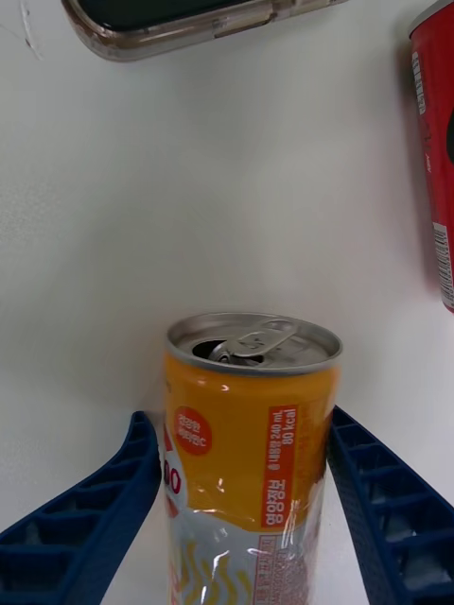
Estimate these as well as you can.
### Between pixel (283, 213) and pixel (308, 444), what's closest to the camera?
Pixel (308, 444), it seems.

### What's the distance to pixel (433, 380) from the camera position, in metres?
About 0.170 m from the camera.

### What depth does the camera see pixel (143, 139) at, in metres?
Its depth is about 0.116 m.

### If you measured from the camera, would pixel (63, 77) or pixel (34, 442) be closer?
Pixel (63, 77), I think.

### Roughly how far is pixel (308, 444) from pixel (283, 213) in the actual scene, in metres?
I'd say 0.079 m.

### Say the depth of pixel (187, 69). [metres]
I'd estimate 0.116 m.

### How much is the distance from pixel (34, 442) to pixel (433, 380), in metres?
Looks like 0.168 m.

